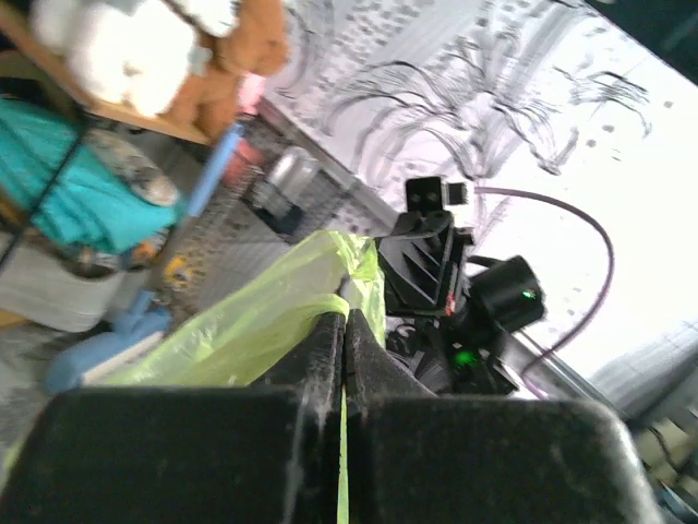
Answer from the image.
Operator: What depth does the camera see the spot at (57, 340) at?
Robot: roughly 63.5cm
Operator: Say the depth of the spot at (224, 223).
Robot: roughly 94.5cm
Operator: Which is closer: the spot at (221, 135), the spot at (670, 404)?
Robot: the spot at (221, 135)
Operator: As seen in the photo, which lies farther from the camera: the spot at (48, 294) or the spot at (555, 211)?
Robot: the spot at (555, 211)
Operator: Tell me how far it is between the spot at (57, 340) and the spot at (519, 418).
Robot: roughly 76.2cm
Operator: Camera distance of the spot at (519, 418)?
Robot: roughly 3.3cm
Operator: Measure how far the spot at (224, 223) and the spot at (48, 294) are from each other.
Robot: roughly 41.7cm
